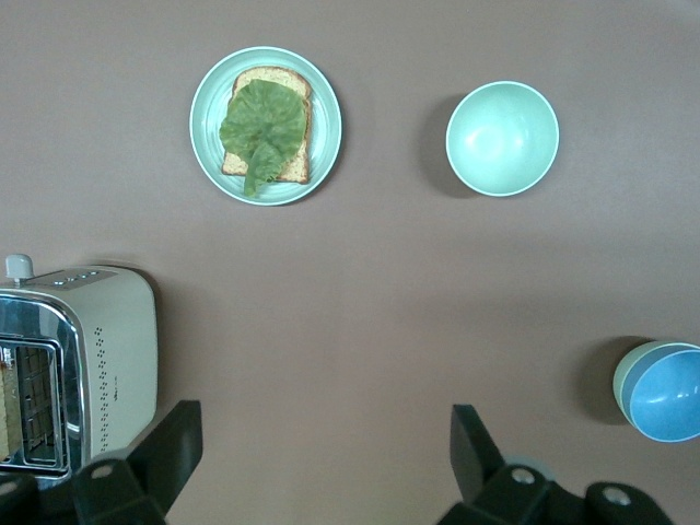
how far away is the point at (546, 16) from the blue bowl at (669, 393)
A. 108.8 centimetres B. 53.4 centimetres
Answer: B
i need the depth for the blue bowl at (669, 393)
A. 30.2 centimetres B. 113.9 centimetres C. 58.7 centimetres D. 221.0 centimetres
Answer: C
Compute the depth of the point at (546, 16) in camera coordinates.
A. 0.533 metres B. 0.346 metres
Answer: A
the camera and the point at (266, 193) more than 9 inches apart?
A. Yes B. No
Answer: A
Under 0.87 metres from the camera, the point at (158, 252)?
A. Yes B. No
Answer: A
